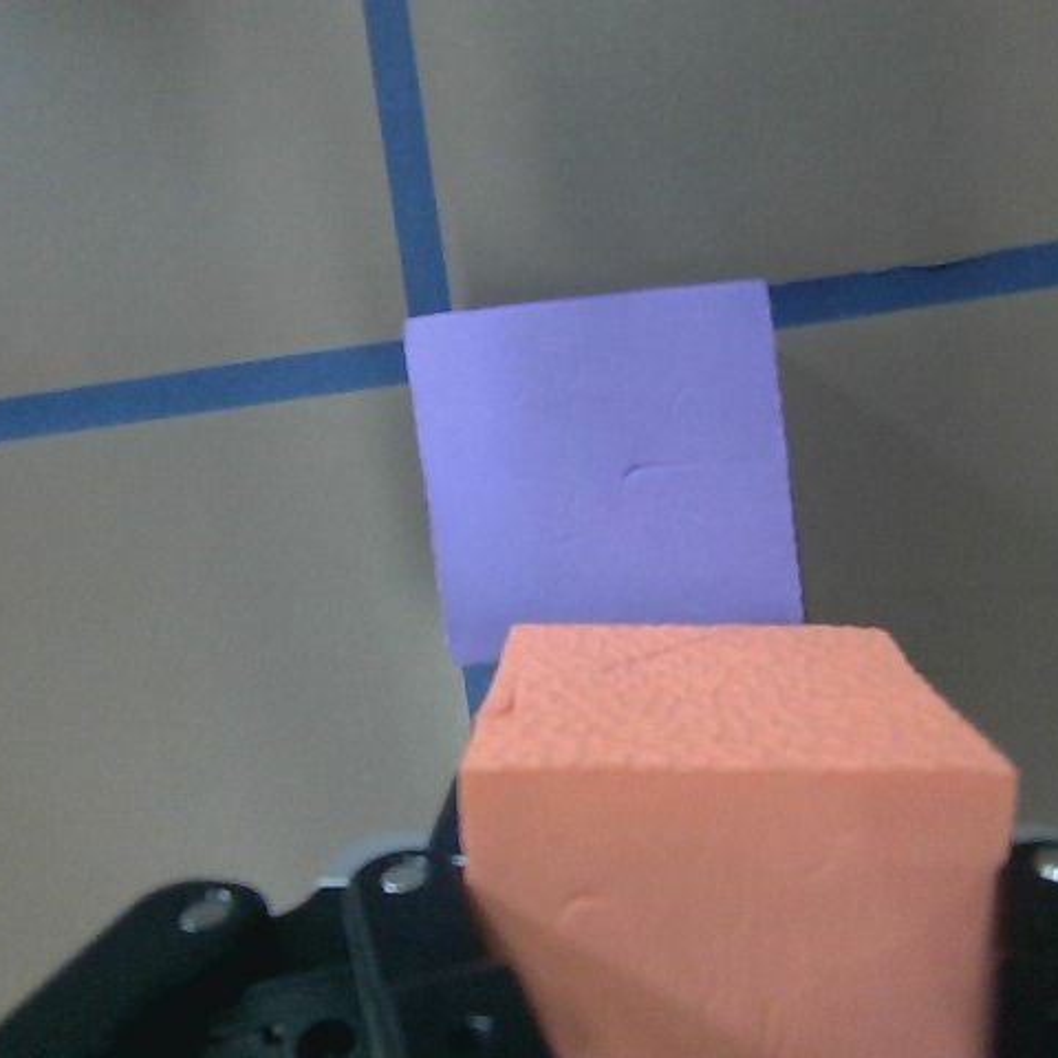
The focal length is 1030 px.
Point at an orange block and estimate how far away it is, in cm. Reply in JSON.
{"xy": [732, 860], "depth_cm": 10.9}
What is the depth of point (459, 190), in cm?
23.1
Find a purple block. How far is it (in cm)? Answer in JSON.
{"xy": [605, 466], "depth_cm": 16.9}
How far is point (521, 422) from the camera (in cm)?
16.9
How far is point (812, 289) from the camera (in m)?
0.23
